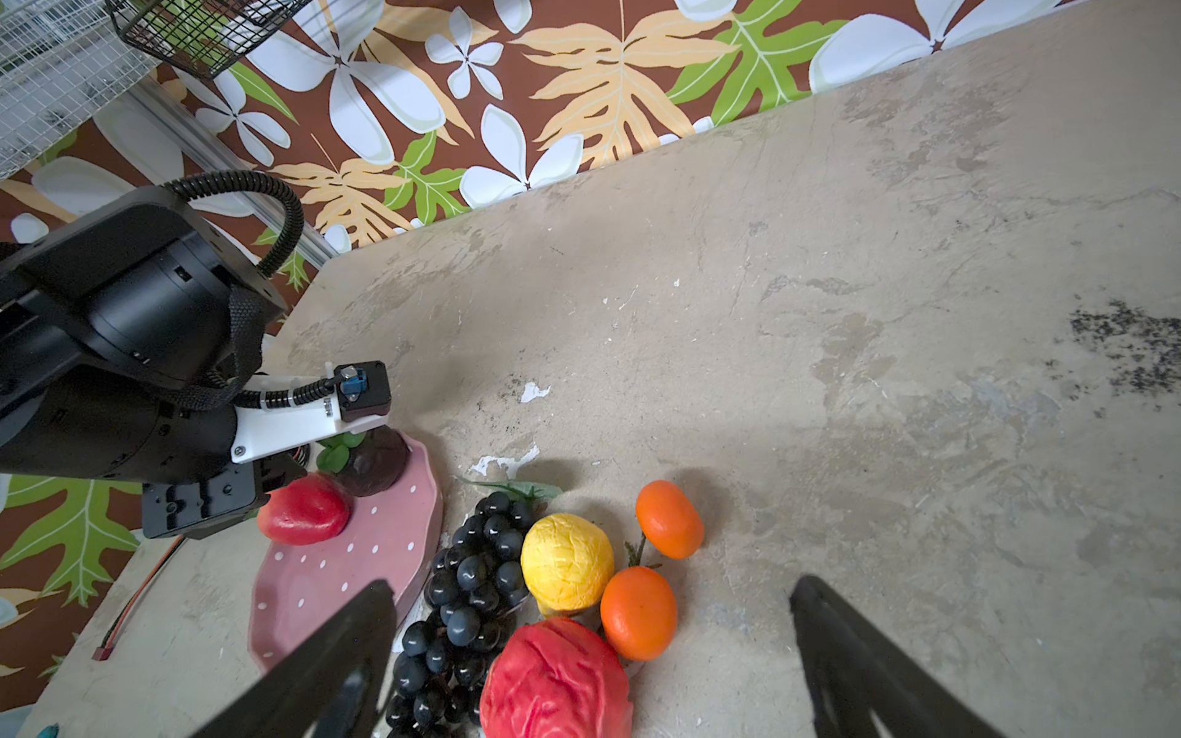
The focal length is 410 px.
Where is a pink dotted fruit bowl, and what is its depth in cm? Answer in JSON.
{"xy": [309, 577], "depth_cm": 36.6}
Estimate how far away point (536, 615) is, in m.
0.277
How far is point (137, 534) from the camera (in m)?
0.568
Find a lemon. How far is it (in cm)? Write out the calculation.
Location: (568, 557)
Opposite edges: (523, 574), (613, 550)
Size in the image = √((613 − 523)² + (574 − 550)²) = 93 px
Physical size ≈ 5.4 cm
Depth = focal length × physical size / size in the image = 410 × 5.4 / 93 = 23.8 cm
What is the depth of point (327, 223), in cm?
77.9
